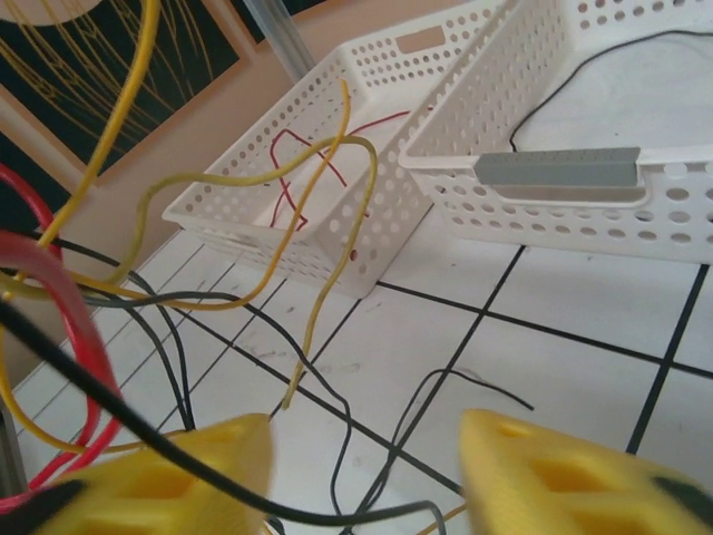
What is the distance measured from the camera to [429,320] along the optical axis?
29.5cm

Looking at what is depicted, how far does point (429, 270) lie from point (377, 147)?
225 mm

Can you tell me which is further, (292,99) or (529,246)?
(292,99)

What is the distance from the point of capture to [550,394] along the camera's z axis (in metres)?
0.22

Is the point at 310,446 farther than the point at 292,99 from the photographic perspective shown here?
No

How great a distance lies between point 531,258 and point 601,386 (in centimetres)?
9.9

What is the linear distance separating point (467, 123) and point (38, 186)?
56.9 centimetres

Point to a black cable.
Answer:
(334,519)

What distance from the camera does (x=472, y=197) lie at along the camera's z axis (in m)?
0.28

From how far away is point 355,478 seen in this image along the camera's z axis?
0.24m

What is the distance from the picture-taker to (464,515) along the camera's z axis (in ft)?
0.67

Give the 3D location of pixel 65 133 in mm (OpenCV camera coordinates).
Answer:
(-398, -190, 596)

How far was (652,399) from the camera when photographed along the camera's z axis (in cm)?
19.9

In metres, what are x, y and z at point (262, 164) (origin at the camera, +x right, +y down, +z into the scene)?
(-0.112, -0.129, 0.526)

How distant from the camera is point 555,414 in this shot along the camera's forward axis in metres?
0.22

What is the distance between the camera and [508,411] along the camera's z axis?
8.95 inches
